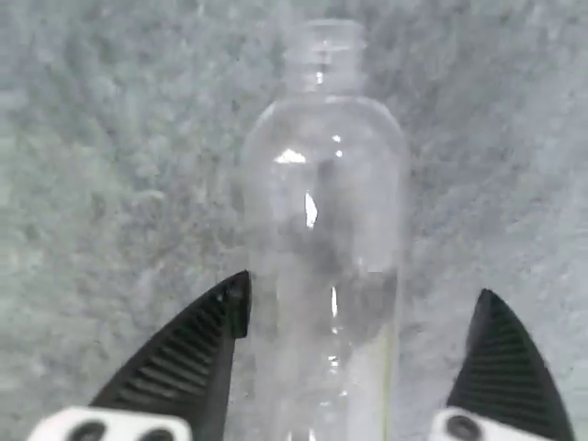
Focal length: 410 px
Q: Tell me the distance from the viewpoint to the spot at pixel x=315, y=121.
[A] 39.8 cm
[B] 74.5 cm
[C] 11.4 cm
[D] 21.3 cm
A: [C]
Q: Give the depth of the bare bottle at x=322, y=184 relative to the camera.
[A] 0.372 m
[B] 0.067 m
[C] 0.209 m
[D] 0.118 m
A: [D]
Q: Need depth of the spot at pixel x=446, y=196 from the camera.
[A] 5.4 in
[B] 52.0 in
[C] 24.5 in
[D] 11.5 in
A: [A]
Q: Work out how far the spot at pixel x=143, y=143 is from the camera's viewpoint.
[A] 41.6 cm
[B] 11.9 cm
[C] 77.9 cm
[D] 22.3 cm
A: [B]
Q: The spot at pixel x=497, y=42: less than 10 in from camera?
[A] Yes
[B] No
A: [A]
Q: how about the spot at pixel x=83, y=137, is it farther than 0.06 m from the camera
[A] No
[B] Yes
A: [B]
